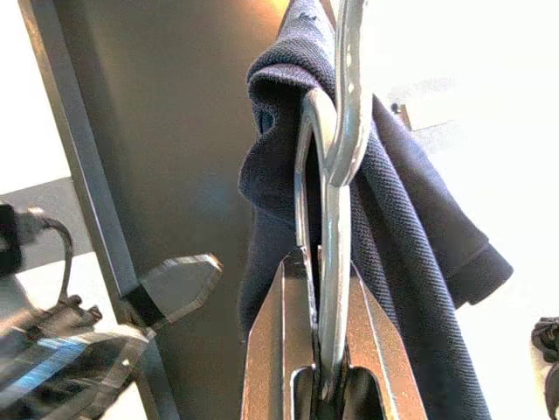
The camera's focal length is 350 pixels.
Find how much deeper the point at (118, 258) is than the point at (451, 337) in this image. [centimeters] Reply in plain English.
63.6 cm behind.

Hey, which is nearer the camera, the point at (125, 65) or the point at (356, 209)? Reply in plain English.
The point at (356, 209).

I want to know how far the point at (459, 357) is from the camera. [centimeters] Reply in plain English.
It's roughly 9.5 cm from the lens.

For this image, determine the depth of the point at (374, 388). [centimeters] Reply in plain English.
Close to 6.2 cm.

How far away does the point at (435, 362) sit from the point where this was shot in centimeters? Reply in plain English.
Roughly 9.7 cm.

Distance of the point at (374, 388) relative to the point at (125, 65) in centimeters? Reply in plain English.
approx 88.1 cm

